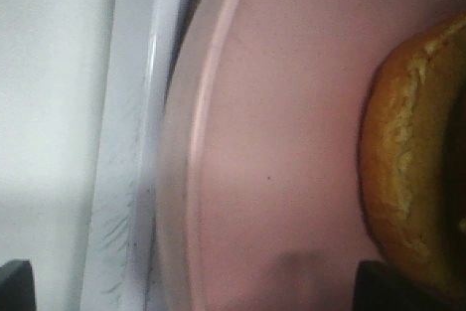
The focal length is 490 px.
Horizontally in the image, which side of the gripper is the round pink plate at (276, 194) on?
right
Imagine someone sliding the burger at (405, 145) over to the round pink plate at (276, 194). Right or left, in the image?
left
Please state whether the burger at (405, 145) is down or up from the round pink plate at (276, 194) in the image frame.
up
